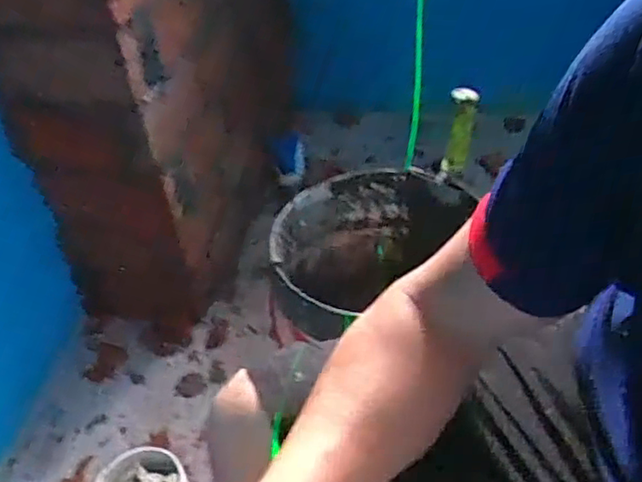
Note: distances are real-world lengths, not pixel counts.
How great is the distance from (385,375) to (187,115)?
90.4 cm

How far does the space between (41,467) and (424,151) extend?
1.146m

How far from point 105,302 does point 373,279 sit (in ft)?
1.666

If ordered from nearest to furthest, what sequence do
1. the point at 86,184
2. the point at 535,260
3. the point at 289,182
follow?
the point at 535,260, the point at 86,184, the point at 289,182

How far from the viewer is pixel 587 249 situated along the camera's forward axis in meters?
0.361

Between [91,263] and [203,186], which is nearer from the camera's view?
[91,263]

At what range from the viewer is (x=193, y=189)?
1318mm

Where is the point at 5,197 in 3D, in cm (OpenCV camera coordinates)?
(-52.0, -7.2, 103.5)

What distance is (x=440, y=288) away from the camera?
1.408ft

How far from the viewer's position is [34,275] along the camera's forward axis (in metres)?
1.115

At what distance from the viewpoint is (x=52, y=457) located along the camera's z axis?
100.3 cm

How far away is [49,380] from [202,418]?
0.301 metres

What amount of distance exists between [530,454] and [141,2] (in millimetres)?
799

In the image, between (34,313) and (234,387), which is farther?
(34,313)

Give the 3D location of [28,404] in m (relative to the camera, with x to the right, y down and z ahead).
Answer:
(-0.525, 0.294, 1.128)

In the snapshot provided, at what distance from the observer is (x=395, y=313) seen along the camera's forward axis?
43.9cm

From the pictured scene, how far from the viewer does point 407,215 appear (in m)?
1.028

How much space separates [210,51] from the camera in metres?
1.173

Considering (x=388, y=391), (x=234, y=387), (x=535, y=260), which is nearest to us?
(x=535, y=260)

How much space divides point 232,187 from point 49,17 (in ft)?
1.932

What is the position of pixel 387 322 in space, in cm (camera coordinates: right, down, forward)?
(4.7, 5.7, 43.7)

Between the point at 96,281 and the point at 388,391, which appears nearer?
the point at 388,391

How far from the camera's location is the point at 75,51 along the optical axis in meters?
0.900
